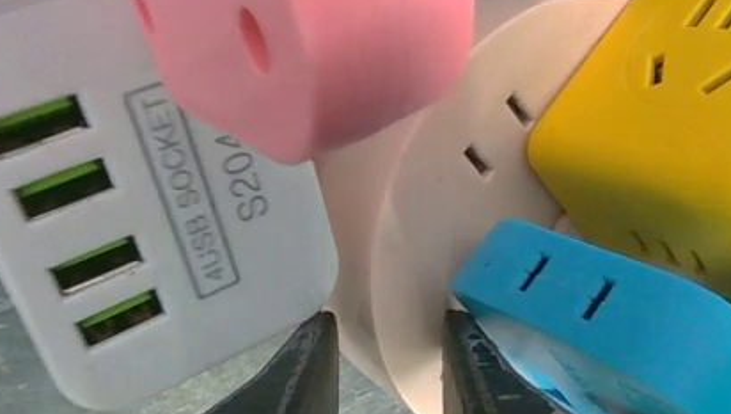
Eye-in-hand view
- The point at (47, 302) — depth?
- 0.110 m.
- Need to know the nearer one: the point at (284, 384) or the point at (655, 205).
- The point at (284, 384).
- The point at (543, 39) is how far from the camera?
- 0.141 m.
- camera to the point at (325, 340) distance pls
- 0.128 m.
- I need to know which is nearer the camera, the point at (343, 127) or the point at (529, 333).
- The point at (343, 127).
